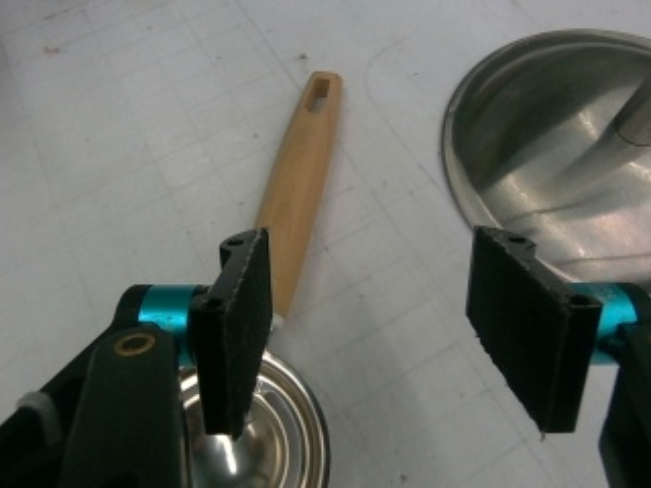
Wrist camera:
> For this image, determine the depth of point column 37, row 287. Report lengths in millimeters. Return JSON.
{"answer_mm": 183}
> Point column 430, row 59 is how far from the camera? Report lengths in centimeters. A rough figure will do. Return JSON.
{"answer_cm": 22}
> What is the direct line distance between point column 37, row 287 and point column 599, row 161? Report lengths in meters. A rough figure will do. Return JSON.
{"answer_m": 0.24}
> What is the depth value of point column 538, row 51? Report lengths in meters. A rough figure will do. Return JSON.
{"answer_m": 0.21}
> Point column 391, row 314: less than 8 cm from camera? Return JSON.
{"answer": false}
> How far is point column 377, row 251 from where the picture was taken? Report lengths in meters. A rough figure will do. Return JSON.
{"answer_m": 0.18}
